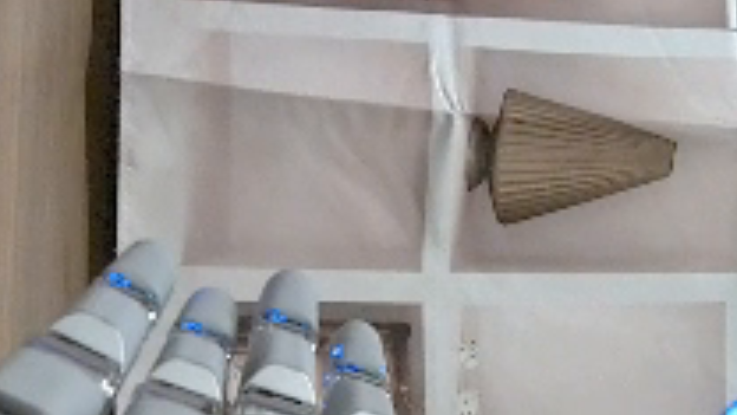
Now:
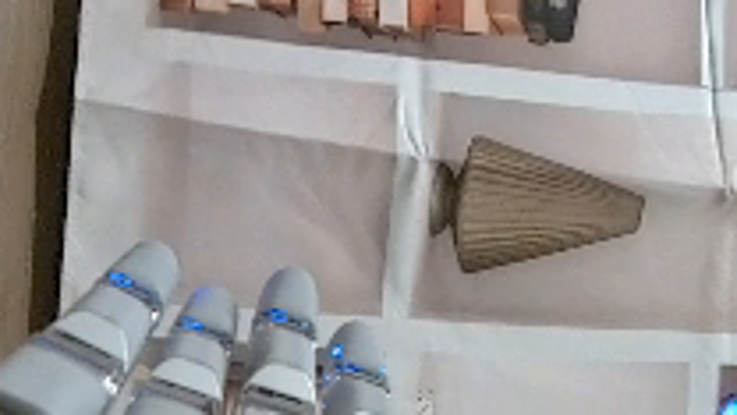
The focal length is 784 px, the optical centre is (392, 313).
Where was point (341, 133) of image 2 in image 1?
[377, 92]
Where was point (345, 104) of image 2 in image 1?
[379, 64]
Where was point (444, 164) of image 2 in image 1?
[479, 119]
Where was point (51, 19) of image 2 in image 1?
out of view
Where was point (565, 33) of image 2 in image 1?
out of view
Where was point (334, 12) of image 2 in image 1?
out of view
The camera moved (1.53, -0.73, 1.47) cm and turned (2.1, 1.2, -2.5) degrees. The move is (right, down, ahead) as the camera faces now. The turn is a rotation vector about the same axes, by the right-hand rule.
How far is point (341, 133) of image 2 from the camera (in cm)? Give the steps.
Match in image 1: (377, 92)
Lens distortion: small, but non-square pixels can throw off triangulation
Depth by eye ≈ 45.2 cm
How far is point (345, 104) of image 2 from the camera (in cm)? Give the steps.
Match in image 1: (379, 64)
Lens distortion: small, but non-square pixels can throw off triangulation
Depth by eye ≈ 45.5 cm
